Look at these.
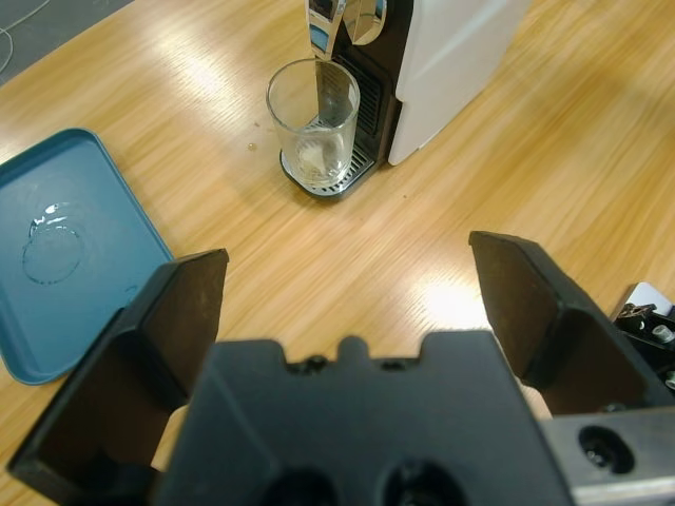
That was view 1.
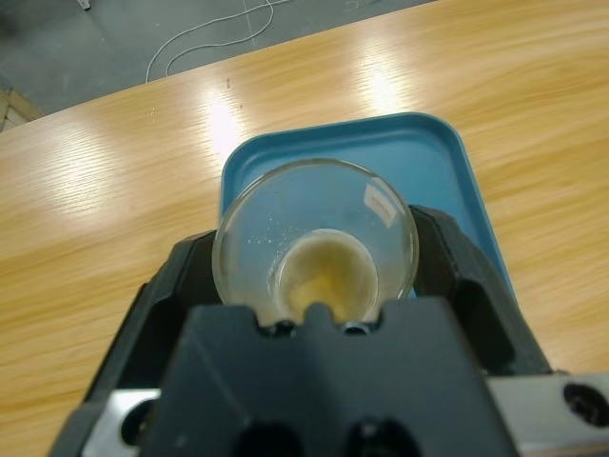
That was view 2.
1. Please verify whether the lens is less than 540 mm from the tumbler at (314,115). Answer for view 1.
yes
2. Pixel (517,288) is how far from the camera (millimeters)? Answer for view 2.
165
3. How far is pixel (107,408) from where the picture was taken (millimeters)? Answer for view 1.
66
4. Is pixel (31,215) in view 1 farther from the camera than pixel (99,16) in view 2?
no
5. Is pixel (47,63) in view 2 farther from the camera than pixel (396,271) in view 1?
yes
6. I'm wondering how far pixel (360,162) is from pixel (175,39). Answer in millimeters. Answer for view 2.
1920
